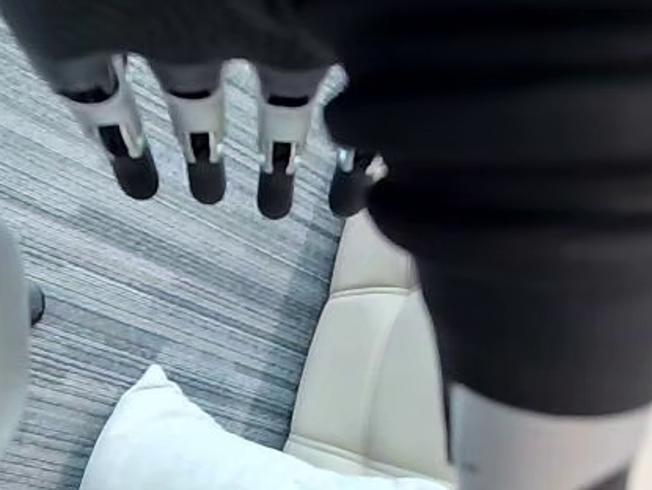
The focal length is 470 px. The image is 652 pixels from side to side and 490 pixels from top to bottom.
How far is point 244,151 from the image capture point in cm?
65.3

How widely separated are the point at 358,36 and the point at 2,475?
0.566 meters

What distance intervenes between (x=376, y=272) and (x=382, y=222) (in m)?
0.517

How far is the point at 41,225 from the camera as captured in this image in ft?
1.691

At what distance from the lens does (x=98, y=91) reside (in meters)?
0.120

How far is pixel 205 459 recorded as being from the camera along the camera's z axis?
1.183 ft

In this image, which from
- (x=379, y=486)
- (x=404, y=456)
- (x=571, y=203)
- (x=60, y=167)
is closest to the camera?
(x=571, y=203)

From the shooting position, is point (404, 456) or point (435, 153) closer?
point (435, 153)

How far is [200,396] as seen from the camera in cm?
58.6

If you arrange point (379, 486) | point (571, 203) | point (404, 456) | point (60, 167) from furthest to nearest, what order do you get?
point (60, 167), point (404, 456), point (379, 486), point (571, 203)

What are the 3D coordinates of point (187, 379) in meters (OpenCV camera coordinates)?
(-0.179, 0.173, 0.583)

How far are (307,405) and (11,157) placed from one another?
0.447m

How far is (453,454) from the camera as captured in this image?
7.3 centimetres

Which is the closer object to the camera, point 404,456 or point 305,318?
point 404,456

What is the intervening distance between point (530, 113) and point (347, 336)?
1.739 ft

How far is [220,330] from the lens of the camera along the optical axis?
0.614 metres

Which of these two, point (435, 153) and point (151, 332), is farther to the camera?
point (151, 332)

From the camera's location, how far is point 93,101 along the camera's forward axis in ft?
0.405

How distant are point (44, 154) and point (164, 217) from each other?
15.1 centimetres

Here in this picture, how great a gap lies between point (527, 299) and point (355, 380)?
475 millimetres

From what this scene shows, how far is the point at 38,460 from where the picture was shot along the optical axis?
454mm

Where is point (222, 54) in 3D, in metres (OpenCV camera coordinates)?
(-0.018, -0.032, 0.082)

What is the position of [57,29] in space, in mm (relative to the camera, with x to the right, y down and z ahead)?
(-44, -35, 77)
